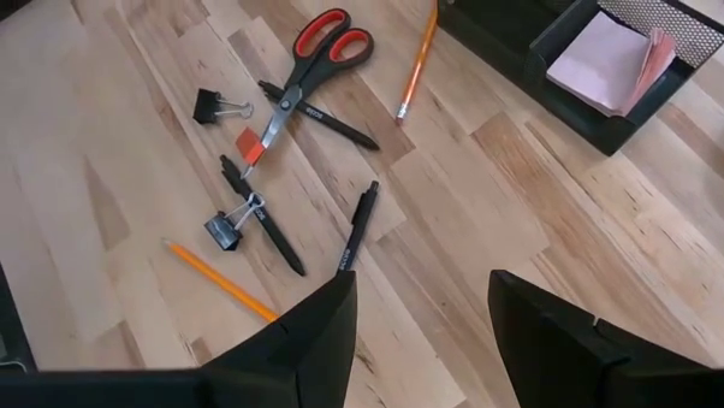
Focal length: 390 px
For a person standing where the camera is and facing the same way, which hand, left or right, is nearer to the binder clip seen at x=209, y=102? Left
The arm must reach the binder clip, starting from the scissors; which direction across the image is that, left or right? Left
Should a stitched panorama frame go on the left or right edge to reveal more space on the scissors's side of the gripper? Left
